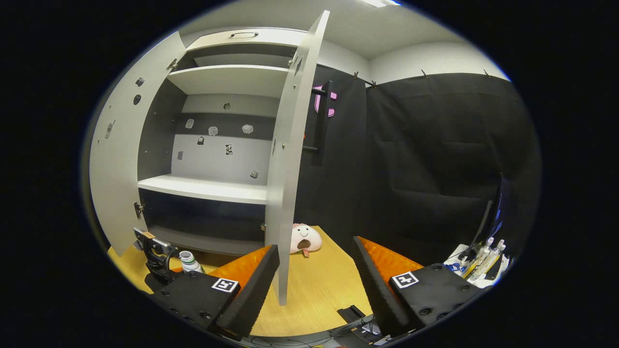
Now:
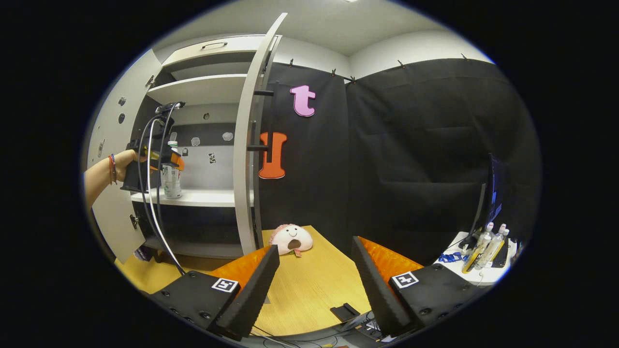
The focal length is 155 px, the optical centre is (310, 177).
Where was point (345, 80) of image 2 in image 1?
[366, 84]
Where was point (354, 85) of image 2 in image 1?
[374, 90]
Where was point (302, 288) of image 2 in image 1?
[310, 289]
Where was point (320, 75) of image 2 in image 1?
[343, 77]
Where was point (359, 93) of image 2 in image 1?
[379, 99]
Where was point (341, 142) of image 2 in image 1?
[357, 146]
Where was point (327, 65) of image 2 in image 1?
[349, 67]
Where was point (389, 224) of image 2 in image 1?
[394, 230]
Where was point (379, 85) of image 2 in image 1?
[400, 93]
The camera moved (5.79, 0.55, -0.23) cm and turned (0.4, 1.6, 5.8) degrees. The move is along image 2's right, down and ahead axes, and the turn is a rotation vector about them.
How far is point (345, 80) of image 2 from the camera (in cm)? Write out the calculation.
In image 1: (366, 84)
Lens distortion: too large to triangulate
Depth ≈ 109.7 cm
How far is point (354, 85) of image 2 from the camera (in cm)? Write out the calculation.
In image 1: (374, 90)
Lens distortion: too large to triangulate
Depth ≈ 104.2 cm
